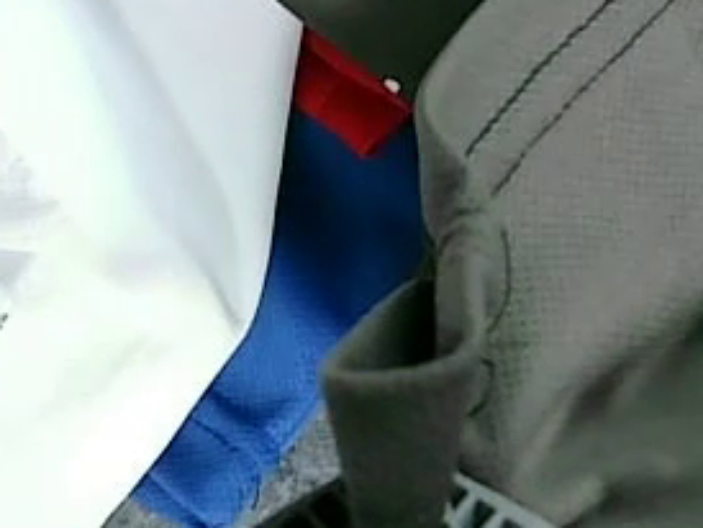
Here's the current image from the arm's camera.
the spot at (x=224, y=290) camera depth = 0.187 meters
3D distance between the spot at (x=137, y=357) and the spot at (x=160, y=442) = 0.015 meters
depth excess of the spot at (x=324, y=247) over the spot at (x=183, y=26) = 0.030 meters
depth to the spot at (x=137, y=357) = 0.191 meters
